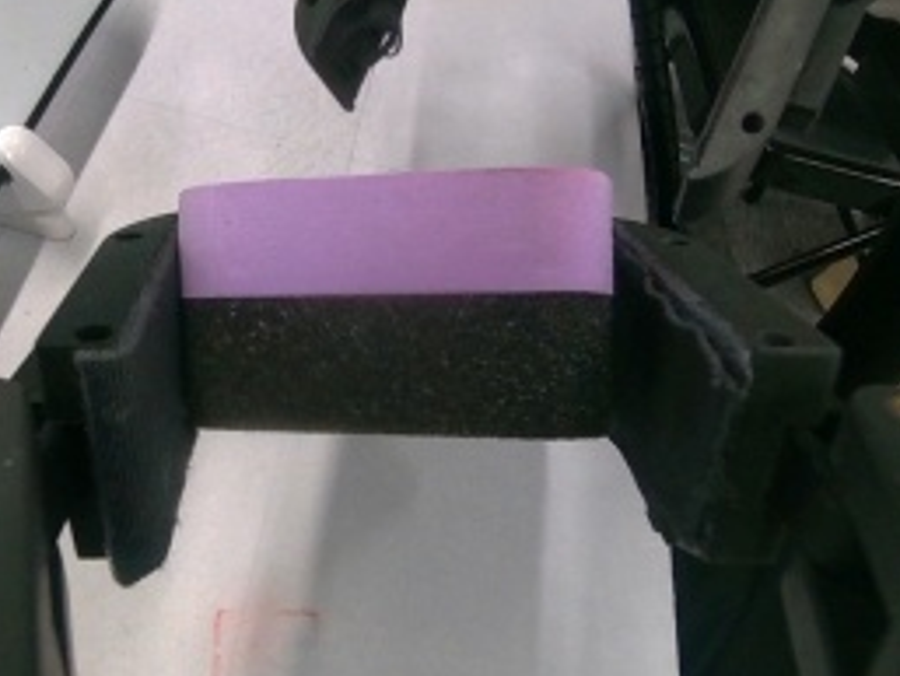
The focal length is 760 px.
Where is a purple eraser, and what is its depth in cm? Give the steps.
Pixel: (499, 232)
Endpoints: (180, 236), (610, 230)
Span in the image = √((610 - 180)² + (236 - 230)²) = 430 px
Real span ≈ 5.5 cm
Distance = focal length · real span / span in the image = 760 · 5.5 / 430 = 9.7 cm
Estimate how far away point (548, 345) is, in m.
0.10
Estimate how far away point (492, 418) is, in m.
0.10
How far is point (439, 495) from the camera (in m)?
0.20
